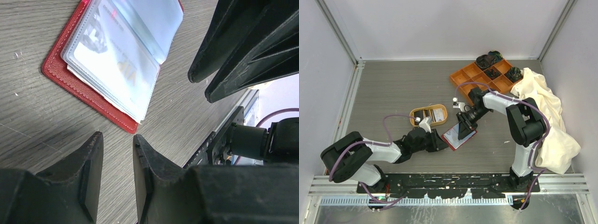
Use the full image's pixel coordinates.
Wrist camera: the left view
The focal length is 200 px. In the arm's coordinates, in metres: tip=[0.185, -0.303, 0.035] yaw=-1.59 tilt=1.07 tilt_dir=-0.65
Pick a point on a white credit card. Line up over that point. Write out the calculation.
White credit card: at (114, 65)
Going straight down, the gripper lands at: (97, 133)
Offset right in the image ≈ 0.006 m
Offset up in the image ≈ 0.054 m
Image right, in the arm's axes = (cos(yaw), sin(yaw)) = (cos(-1.59), sin(-1.59)) = (-0.019, -1.000)
Image up, in the arm's axes = (-sin(yaw), cos(yaw)) = (1.000, -0.019)
Move = offset right × image right + offset up × image up = 0.006 × (-0.019, -1.000) + 0.054 × (1.000, -0.019) = (0.054, -0.007) m
Target = tip + move = (0.185, -0.303) + (0.054, -0.007) = (0.239, -0.310) m
Distance to move = √(0.054² + (-0.007)²) = 0.054 m
Lined up before the move (within 0.02 m)? 0.054 ≥ 0.02, so no
